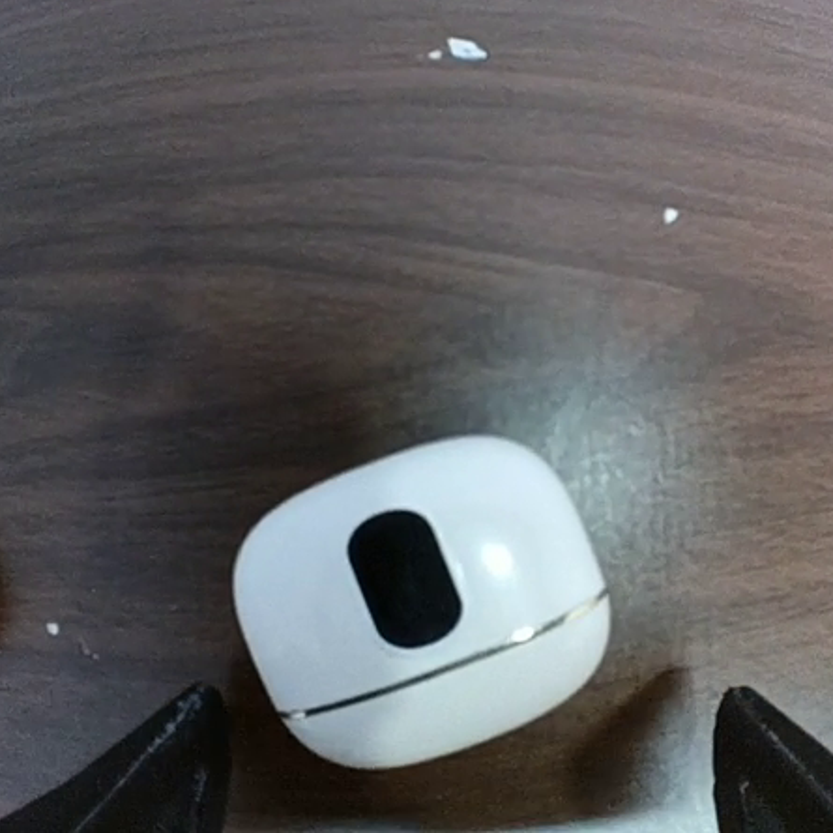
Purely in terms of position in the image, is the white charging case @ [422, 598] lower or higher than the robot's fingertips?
higher

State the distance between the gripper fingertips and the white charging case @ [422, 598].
31 millimetres

